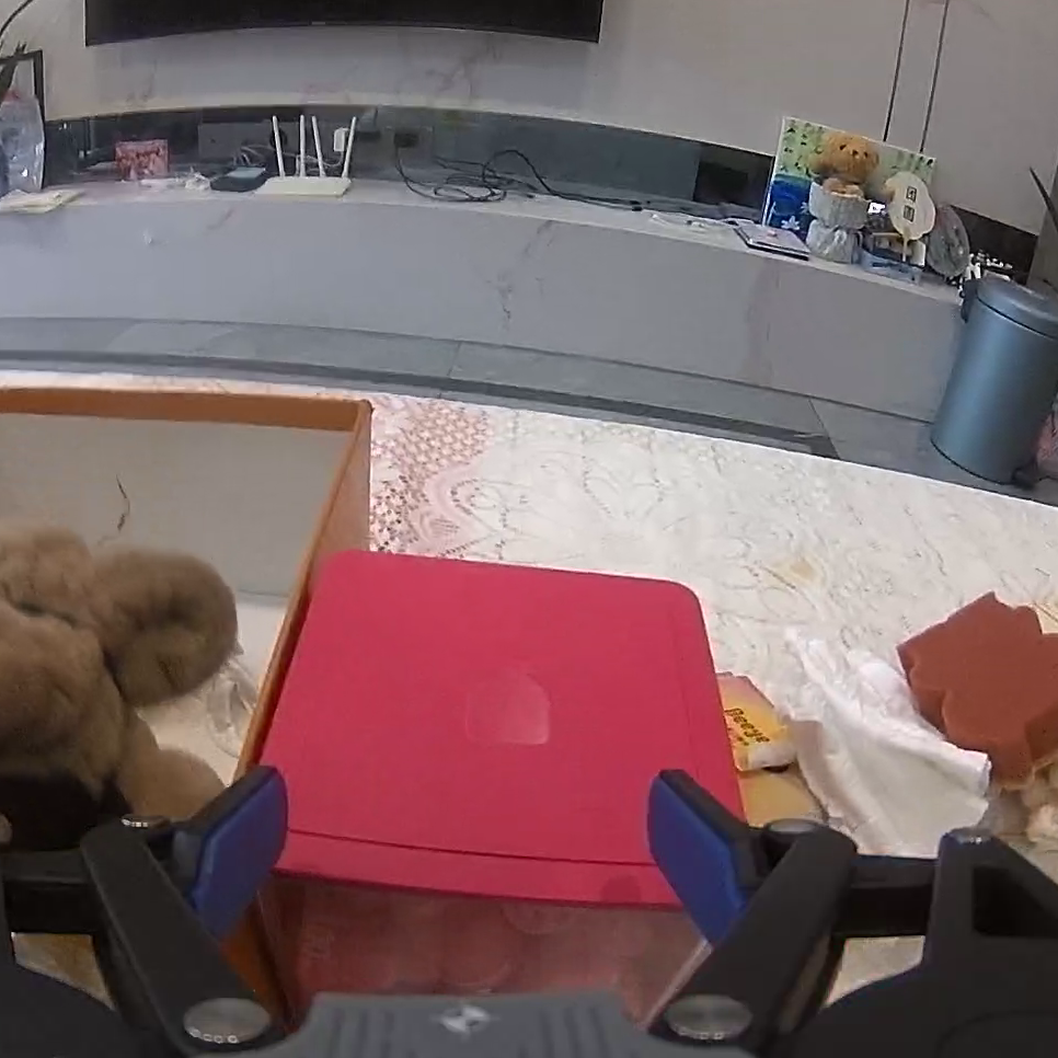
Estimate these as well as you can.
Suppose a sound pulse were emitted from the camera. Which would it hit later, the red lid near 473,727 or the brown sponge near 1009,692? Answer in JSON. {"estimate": "the brown sponge"}
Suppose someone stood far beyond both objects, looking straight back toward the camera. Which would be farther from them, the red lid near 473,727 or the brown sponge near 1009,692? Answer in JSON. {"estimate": "the red lid"}
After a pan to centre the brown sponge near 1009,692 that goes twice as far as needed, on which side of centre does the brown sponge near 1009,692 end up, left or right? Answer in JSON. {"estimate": "left"}
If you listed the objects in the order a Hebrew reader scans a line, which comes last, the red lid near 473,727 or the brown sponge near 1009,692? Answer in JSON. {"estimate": "the red lid"}
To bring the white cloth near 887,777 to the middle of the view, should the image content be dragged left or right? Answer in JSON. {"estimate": "left"}
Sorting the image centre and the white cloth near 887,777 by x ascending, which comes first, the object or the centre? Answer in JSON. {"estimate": "the centre"}
